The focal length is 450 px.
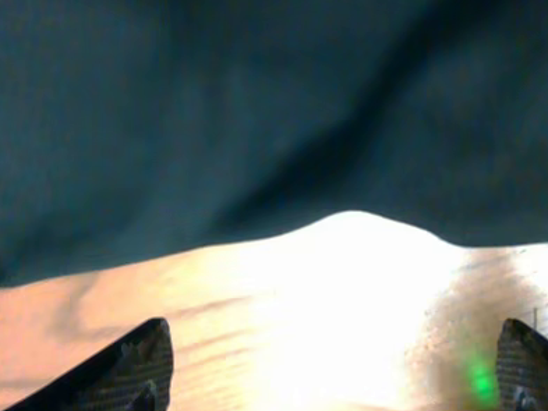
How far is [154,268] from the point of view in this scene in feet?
0.663

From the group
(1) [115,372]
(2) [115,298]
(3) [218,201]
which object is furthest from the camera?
(2) [115,298]

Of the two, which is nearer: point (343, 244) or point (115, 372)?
point (115, 372)

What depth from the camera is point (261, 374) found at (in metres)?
0.227

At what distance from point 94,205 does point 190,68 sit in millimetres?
71

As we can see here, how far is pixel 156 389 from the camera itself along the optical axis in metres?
0.092

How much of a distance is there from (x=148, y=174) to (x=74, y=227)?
1.70 inches

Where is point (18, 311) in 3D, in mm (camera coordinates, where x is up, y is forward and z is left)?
(-50, 234, 121)

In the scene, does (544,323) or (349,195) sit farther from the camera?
(544,323)

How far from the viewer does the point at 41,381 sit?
0.264m

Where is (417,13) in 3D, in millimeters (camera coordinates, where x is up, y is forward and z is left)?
(56, 125, -41)

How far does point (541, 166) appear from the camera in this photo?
0.456ft

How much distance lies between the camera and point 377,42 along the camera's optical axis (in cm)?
13.2

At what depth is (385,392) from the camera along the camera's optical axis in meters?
0.218

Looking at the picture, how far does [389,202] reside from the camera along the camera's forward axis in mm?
153

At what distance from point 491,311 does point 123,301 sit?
0.531ft

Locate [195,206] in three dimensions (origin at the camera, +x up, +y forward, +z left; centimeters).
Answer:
(0.0, 17.7, 2.9)

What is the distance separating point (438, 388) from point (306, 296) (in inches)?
3.23

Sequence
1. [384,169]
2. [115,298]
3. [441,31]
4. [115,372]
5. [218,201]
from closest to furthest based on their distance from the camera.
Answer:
1. [115,372]
2. [441,31]
3. [384,169]
4. [218,201]
5. [115,298]

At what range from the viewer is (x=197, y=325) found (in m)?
0.216

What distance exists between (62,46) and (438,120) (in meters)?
0.125

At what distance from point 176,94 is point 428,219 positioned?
0.316ft

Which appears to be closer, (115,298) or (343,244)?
(343,244)
